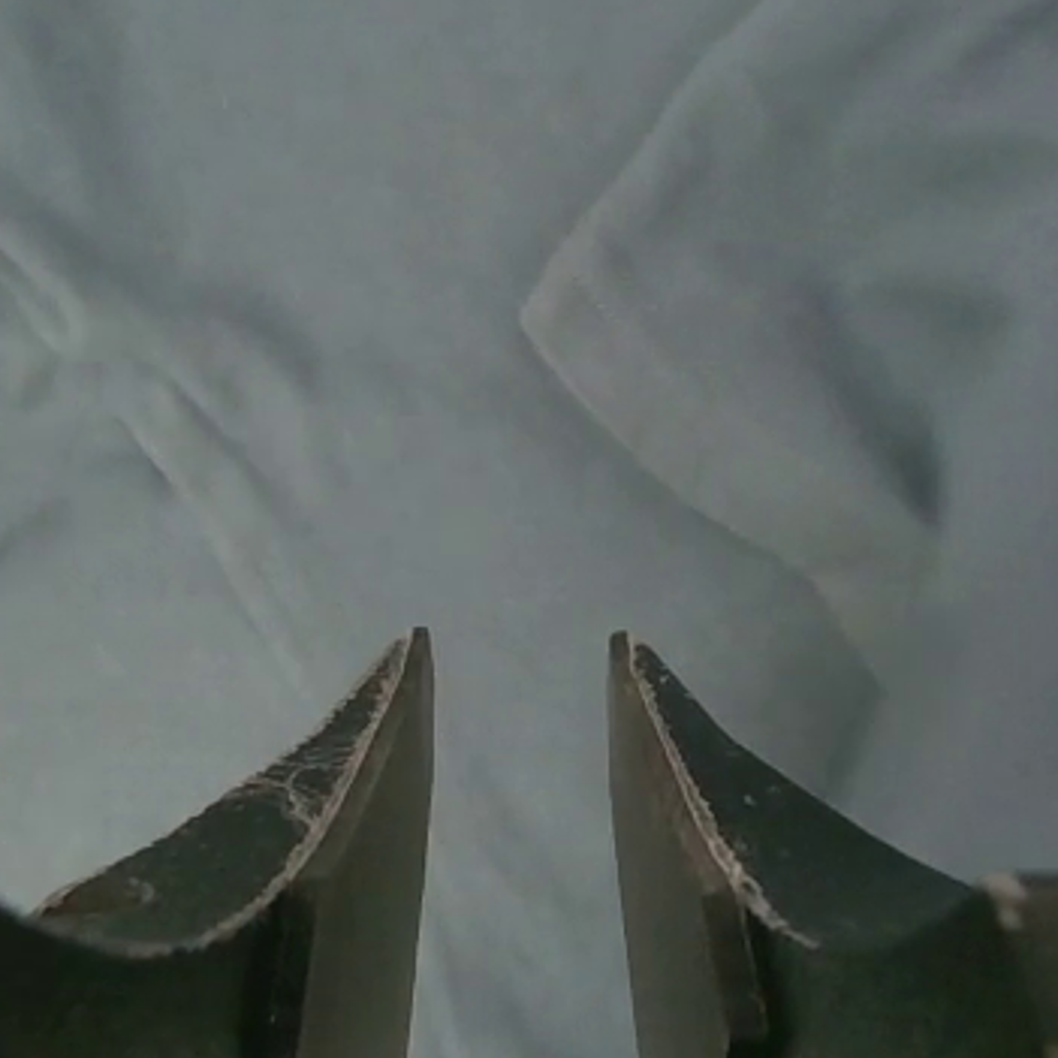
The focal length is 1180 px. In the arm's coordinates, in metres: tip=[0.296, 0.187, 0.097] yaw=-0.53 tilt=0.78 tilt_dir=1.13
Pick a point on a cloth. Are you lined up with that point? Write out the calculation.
Cloth: pixel (1014, 327)
Where the gripper would land, going straight down: (558, 572)
Error right in the picture ≈ 0.086 m
Error up in the picture ≈ 0.048 m
Picture right, in the arm's axes = (cos(yaw), sin(yaw)) = (cos(-0.53), sin(-0.53)) = (0.863, -0.506)
Picture up, in the arm's axes = (-sin(yaw), cos(yaw)) = (0.506, 0.863)
Move = error right * picture right + error up * picture up = 0.086 * (0.863, -0.506) + 0.048 * (0.506, 0.863) = (0.099, -0.002) m
New position = tip + move = (0.296, 0.187) + (0.099, -0.002) = (0.395, 0.185) m
Distance to move = sqrt(0.099^2 + (-0.002)^2) = 0.099 m
Lined up (within 0.02 m)? 0.099 >= 0.02, so no
